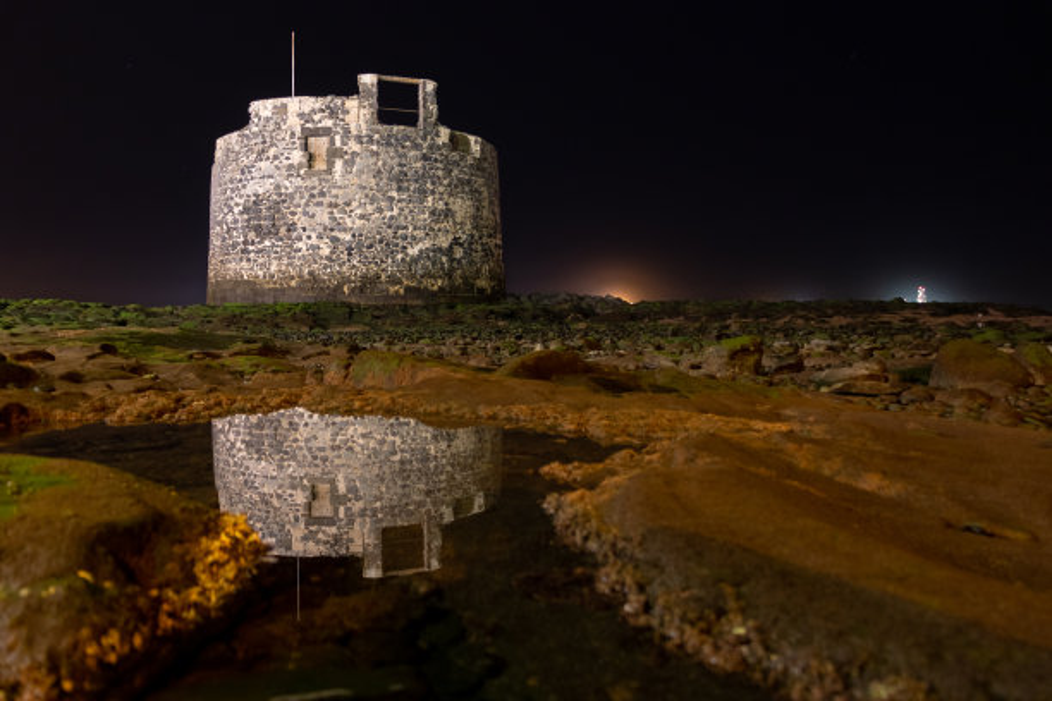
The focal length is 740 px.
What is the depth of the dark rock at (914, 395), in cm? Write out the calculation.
Endpoints: (898, 398), (934, 395)
True size ≈ 32.3 cm
Apparent size = √((934 − 898)² + (398 − 395)²) = 36 px
Depth = focal length × true size ÷ apparent size = 740 × 32.3 ÷ 36 = 663.9 cm
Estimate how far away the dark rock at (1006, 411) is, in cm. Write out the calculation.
Endpoints: (985, 415), (1021, 415)
True size ≈ 27.2 cm
Apparent size = 1021 − 985 = 36 px
Depth = focal length × true size ÷ apparent size = 740 × 27.2 ÷ 36 = 559.1 cm
